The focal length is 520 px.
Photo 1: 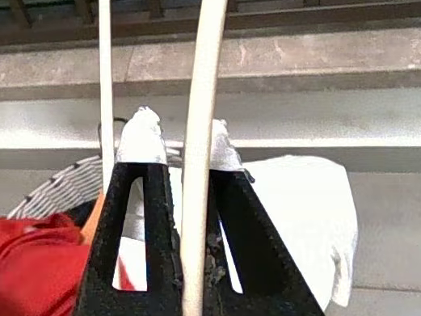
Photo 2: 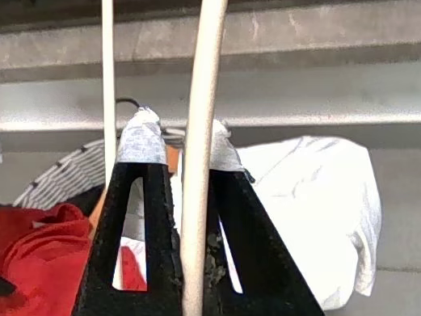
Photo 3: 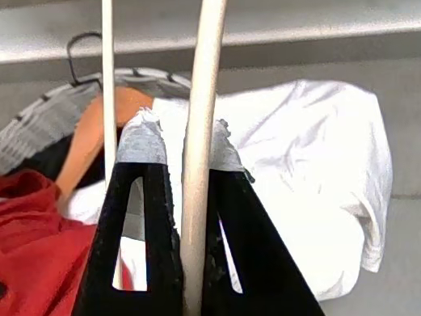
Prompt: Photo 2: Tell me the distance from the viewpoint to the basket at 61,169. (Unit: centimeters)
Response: 69.7 centimeters

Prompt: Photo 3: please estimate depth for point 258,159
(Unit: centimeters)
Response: 40.0 centimeters

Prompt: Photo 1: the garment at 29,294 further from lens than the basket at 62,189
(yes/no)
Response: no

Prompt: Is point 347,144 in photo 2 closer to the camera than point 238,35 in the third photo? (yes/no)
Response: yes

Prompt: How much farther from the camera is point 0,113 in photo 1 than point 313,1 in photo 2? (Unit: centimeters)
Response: 28.3 centimeters

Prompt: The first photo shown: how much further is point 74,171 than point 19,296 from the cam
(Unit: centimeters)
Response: 23.0 centimeters

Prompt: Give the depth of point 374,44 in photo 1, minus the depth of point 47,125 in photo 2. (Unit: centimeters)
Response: -27.9 centimeters

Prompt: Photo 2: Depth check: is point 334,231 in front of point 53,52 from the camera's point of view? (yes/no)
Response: yes

